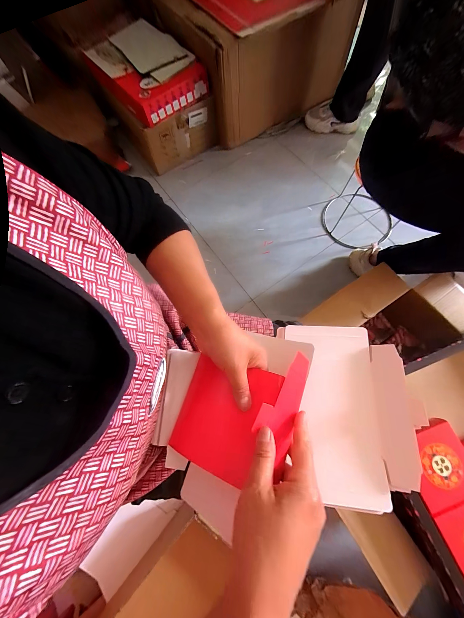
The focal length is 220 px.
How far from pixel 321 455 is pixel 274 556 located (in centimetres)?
18.9

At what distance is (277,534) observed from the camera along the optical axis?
15.5 centimetres

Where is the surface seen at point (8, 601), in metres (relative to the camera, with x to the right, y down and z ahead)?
(-0.120, 0.156, 0.117)

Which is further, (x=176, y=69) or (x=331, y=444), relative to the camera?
(x=176, y=69)

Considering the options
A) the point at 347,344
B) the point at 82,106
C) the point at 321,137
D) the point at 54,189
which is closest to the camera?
the point at 54,189

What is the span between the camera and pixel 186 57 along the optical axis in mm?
898

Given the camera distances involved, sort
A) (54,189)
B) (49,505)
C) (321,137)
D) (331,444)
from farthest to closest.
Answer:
(321,137) → (331,444) → (54,189) → (49,505)

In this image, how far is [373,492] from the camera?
0.279m

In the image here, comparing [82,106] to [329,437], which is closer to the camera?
[329,437]

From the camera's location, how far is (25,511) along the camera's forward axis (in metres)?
0.125

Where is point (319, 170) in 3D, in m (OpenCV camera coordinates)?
(0.467, -0.737, 1.164)

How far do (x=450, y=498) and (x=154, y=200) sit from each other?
0.763 meters

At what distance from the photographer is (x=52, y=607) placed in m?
0.592

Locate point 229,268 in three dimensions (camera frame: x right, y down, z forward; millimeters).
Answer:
(-10, -155, 842)

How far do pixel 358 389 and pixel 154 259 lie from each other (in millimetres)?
352

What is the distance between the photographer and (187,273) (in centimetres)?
27.7

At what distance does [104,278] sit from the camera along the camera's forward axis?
0.183m

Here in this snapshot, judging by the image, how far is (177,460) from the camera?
0.288m

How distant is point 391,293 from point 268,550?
24.85 inches

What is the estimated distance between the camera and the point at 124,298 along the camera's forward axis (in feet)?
0.636

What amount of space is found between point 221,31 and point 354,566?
1.792m

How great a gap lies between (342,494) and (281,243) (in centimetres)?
81.2

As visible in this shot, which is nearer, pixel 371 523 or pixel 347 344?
pixel 347 344
